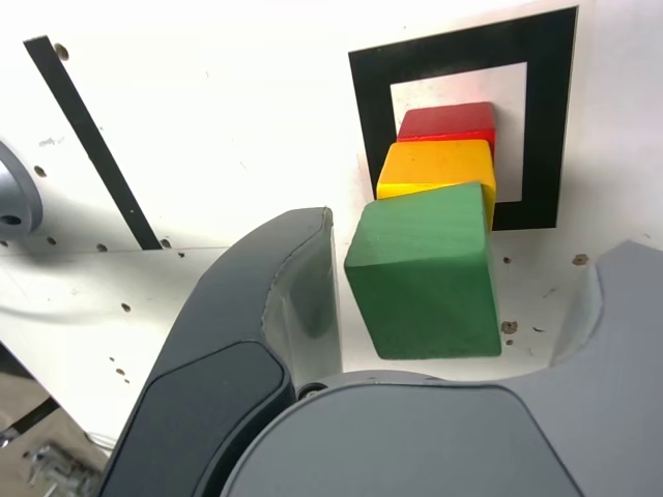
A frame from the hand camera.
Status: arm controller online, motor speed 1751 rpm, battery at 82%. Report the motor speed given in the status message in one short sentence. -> The motor speed is 1751 rpm.
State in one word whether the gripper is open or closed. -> Open
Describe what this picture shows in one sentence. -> A gray robot gripper is positioned around a green block, with a yellow block and a red block lined up beyond it on a white surface marked with black tape.
Range to the yellow cube seen at (435, 167), in centimeters? No need to be exact. -> 15 cm.
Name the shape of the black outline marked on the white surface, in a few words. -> A square frame
